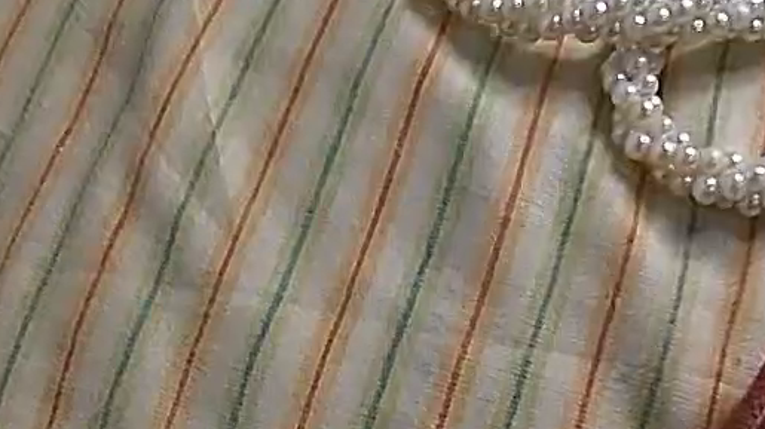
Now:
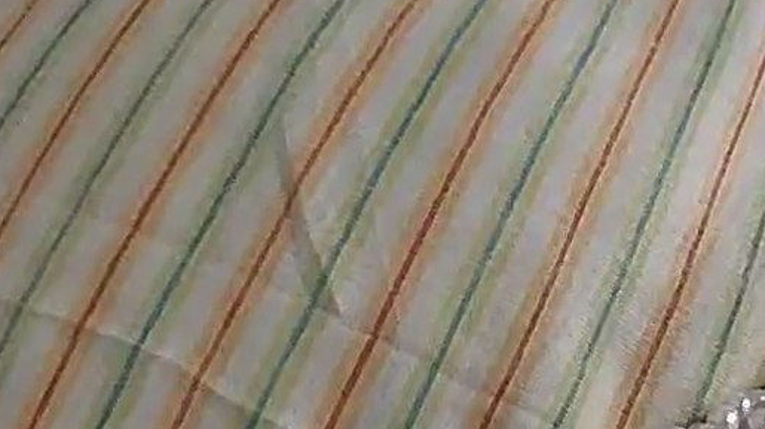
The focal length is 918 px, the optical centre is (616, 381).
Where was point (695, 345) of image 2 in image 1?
out of view
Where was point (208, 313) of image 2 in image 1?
out of view
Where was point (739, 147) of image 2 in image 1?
out of view
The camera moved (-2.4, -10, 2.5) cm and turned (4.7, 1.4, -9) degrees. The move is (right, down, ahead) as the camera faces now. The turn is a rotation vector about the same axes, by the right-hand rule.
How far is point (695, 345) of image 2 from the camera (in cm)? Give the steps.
Match in image 1: out of view, so can't triangulate
Depth by eye ≈ 13.1 cm
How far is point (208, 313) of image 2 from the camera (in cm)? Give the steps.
Match in image 1: out of view, so can't triangulate
Depth by eye ≈ 11.3 cm
